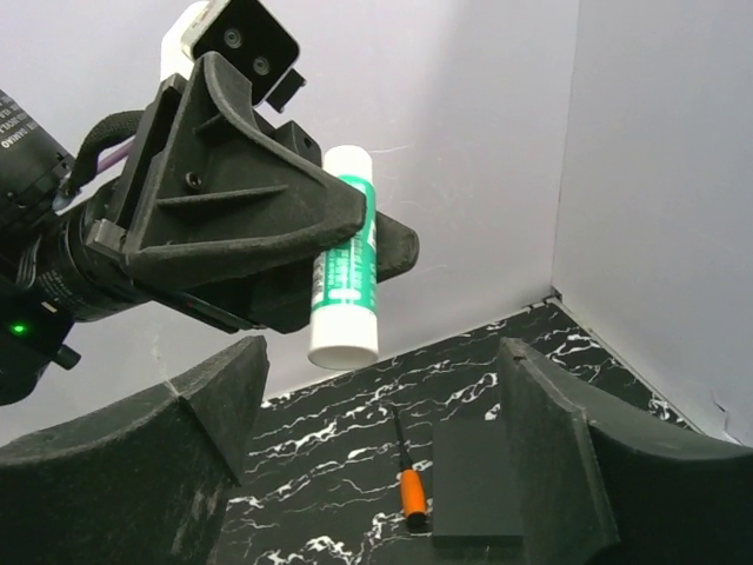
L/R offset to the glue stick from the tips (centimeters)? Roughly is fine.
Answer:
1 cm to the left.
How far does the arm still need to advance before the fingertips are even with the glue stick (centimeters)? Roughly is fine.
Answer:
1 cm.
